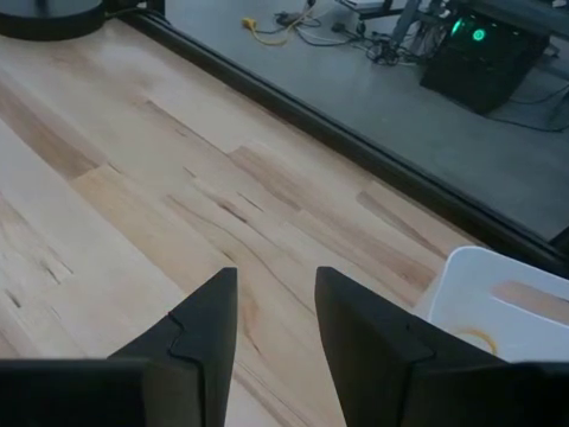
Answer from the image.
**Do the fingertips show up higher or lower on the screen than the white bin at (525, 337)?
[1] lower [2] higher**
2

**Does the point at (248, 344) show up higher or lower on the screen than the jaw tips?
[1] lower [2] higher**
1

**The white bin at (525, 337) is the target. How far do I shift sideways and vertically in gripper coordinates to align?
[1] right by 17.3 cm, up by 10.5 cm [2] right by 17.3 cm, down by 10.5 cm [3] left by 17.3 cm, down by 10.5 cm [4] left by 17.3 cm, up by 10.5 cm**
2

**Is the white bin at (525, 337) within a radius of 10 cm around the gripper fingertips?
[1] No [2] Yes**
1

